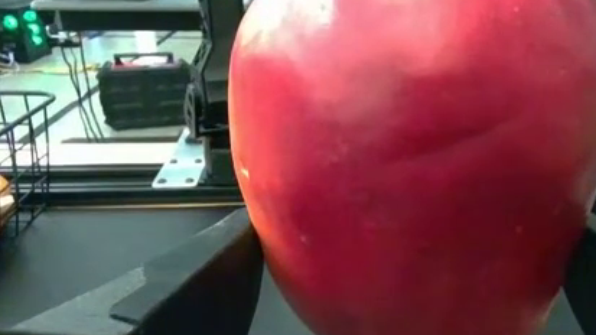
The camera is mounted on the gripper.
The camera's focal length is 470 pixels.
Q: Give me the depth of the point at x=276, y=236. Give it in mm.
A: approx. 86 mm
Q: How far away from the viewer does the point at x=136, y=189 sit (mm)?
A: approx. 556 mm
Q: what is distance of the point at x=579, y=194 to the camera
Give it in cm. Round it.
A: approx. 7 cm
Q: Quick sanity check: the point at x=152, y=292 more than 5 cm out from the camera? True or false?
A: true
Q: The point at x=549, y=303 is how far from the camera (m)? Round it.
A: approx. 0.09 m
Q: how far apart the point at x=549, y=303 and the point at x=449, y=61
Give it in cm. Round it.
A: approx. 6 cm
